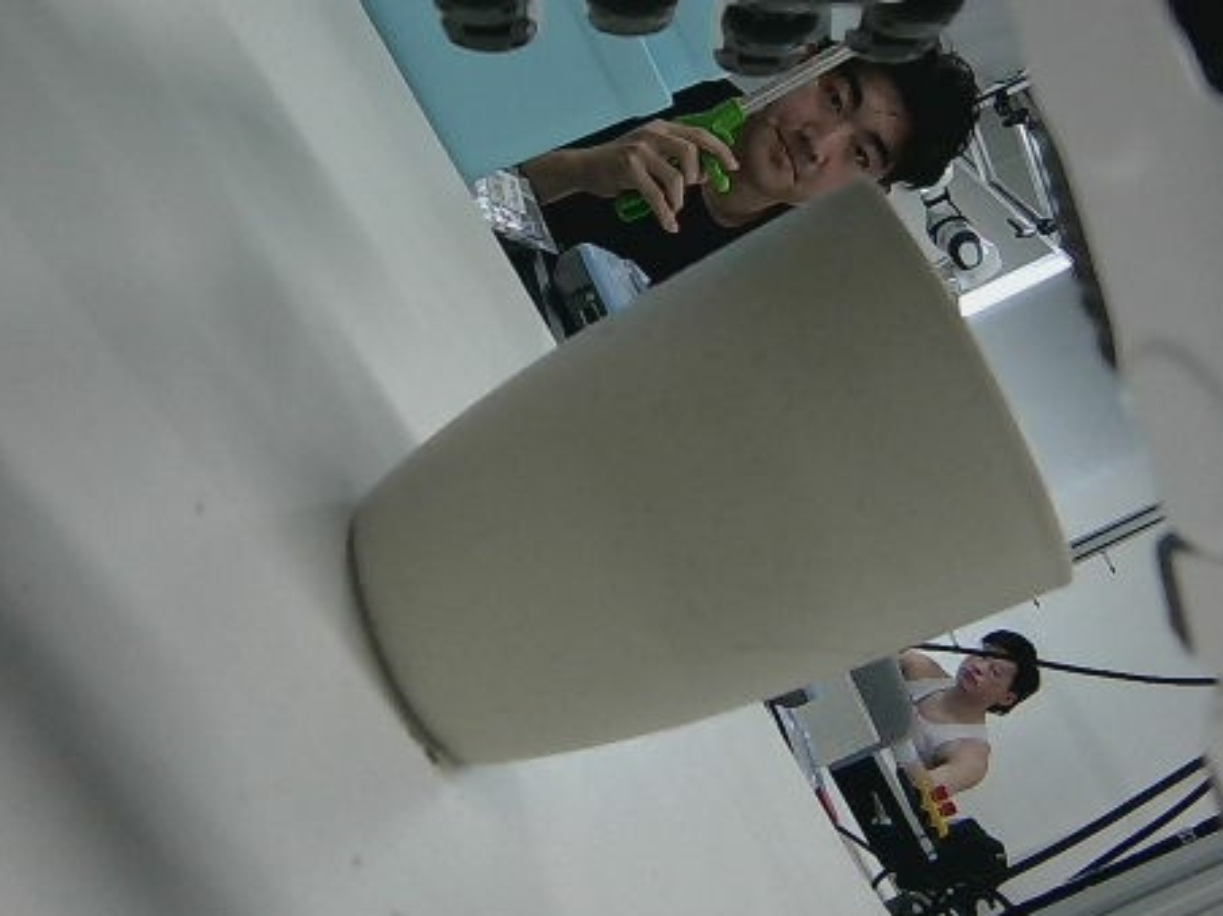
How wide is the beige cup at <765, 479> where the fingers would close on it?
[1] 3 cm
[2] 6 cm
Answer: 2
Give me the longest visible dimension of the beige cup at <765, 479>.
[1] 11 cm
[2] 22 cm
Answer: 1
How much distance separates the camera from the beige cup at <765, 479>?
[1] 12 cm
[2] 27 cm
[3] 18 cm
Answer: 3
